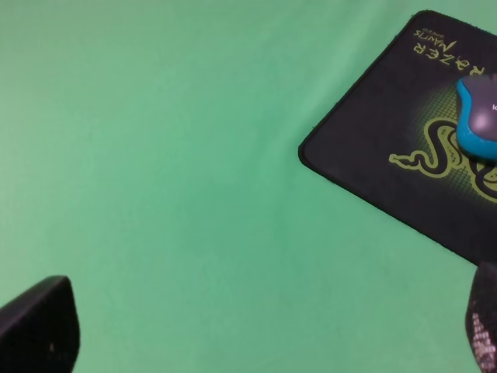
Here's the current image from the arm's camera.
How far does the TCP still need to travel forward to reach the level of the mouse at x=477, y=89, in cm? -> 31.7 cm from the fingertips.
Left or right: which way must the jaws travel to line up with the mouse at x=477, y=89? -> Right, as far as I can tell.
